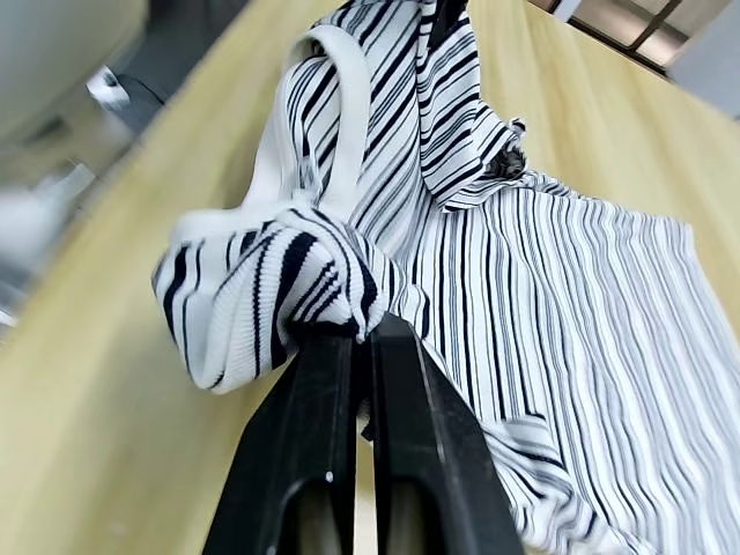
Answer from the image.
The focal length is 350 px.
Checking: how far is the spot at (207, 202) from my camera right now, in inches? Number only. 8.3
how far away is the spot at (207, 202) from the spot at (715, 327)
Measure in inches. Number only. 16.0
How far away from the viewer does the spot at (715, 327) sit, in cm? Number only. 29.3
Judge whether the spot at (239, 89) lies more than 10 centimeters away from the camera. yes
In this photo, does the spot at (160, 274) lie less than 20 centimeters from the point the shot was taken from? yes
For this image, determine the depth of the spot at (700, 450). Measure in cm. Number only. 22.0
